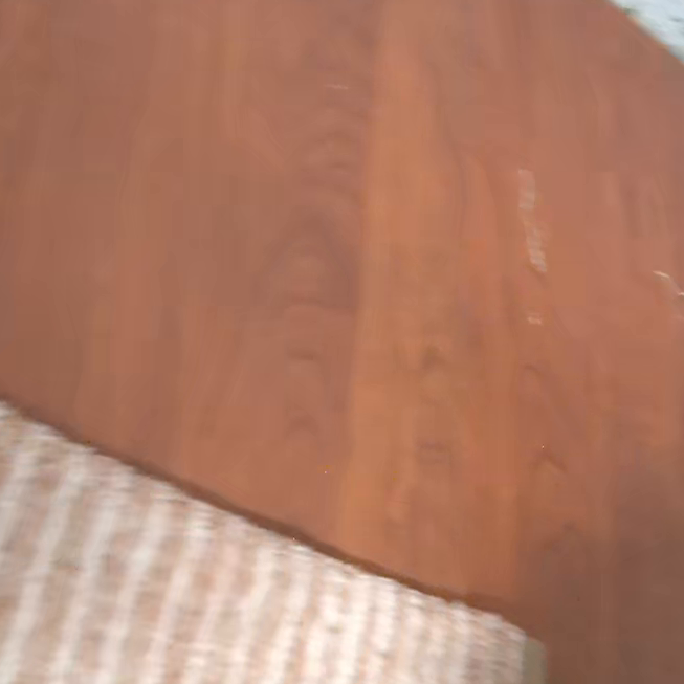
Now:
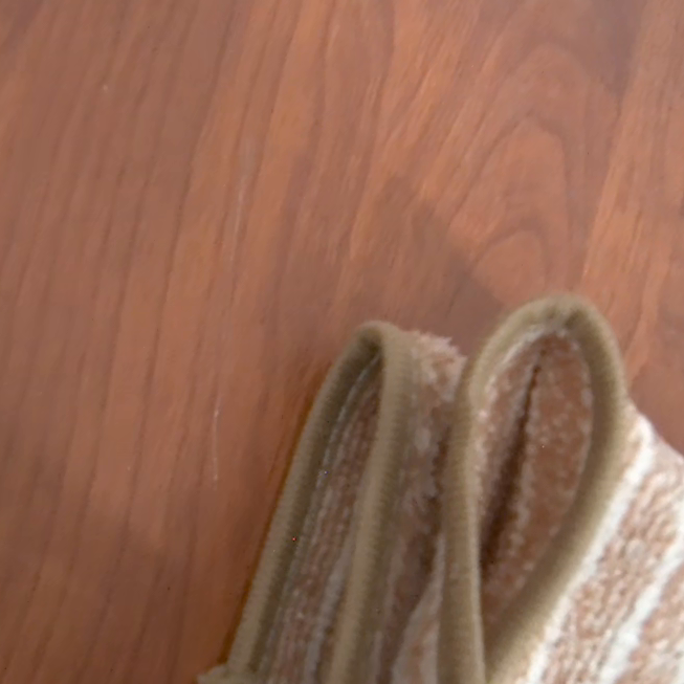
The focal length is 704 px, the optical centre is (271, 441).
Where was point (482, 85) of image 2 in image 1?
[248, 349]
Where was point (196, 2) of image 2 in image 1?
[51, 379]
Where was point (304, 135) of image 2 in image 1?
[132, 428]
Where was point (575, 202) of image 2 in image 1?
[334, 396]
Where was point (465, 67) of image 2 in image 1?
[234, 343]
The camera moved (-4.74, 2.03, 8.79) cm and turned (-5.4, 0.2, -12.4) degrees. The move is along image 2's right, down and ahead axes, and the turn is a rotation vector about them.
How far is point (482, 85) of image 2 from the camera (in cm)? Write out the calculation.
Match in image 1: (248, 349)
Lens distortion: small, but non-square pixels can throw off triangulation
Depth by eye ≈ 15.9 cm
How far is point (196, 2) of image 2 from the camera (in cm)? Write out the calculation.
Match in image 1: (51, 379)
Lens distortion: small, but non-square pixels can throw off triangulation
Depth by eye ≈ 12.3 cm
